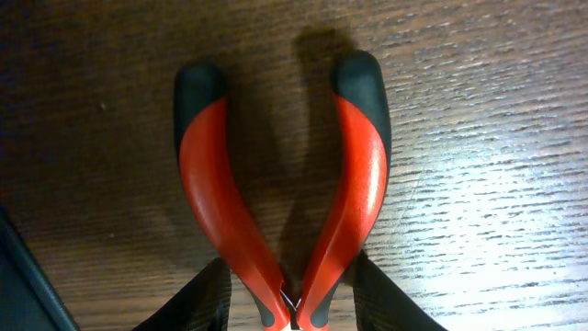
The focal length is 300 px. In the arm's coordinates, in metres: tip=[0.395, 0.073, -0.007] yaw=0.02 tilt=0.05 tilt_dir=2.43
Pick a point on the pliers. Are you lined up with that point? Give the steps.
Pliers: pixel (200, 99)
Spot straight below the gripper: (290, 273)
Error right in the picture ≈ -0.019 m
Error up in the picture ≈ 0.056 m
Picture right, in the arm's axes = (cos(yaw), sin(yaw)) = (cos(0.02), sin(0.02)) = (1.000, 0.020)
Picture up, in the arm's axes = (-sin(yaw), cos(yaw)) = (-0.020, 1.000)
Move = error right × picture right + error up × picture up = -0.019 × (1.000, 0.020) + 0.056 × (-0.020, 1.000) = (-0.020, 0.056) m
Goal = tip + move = (0.395, 0.073) + (-0.020, 0.056) = (0.375, 0.129) m
Distance to move = √((-0.020)² + 0.056²) = 0.059 m
Lined up (within 0.02 m)? 0.059 ≥ 0.02, so no
